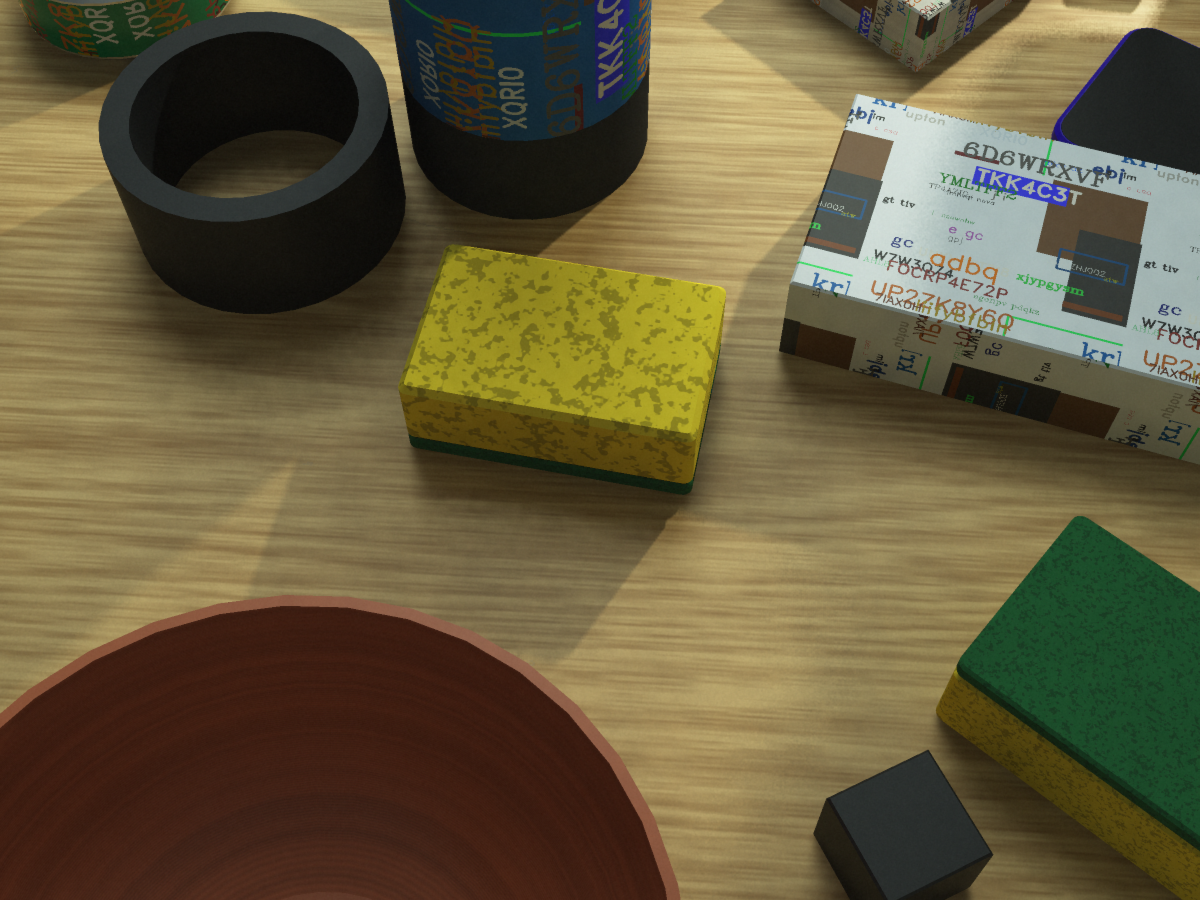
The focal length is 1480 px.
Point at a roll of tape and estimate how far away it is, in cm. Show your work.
Location: (229, 102)
Endpoints: (225, 15), (278, 312)
Span in pixels = √((278 − 225)² + (312 − 15)²) = 302 px
Real span ≈ 10.7 cm
Depth = focal length × real span ÷ span in pixels = 1480 × 10.7 ÷ 302 = 52.4 cm
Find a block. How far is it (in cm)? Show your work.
Location: (902, 835)
Endpoints: (837, 876), (963, 806)
Span in pixels = √((963 − 837)² + (876 − 806)²) = 144 px
Real span ≈ 4.0 cm
Depth = focal length × real span ÷ span in pixels = 1480 × 4.0 ÷ 144 = 41.1 cm
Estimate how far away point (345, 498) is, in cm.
46.9
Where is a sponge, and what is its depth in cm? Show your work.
Location: (564, 368)
Endpoints: (414, 340), (711, 392)
Span in pixels = √((711 − 414)² + (392 − 340)²) = 302 px
Real span ≈ 9.3 cm
Depth = focal length × real span ÷ span in pixels = 1480 × 9.3 ÷ 302 = 45.6 cm
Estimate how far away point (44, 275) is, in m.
0.517
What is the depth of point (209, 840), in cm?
39.7
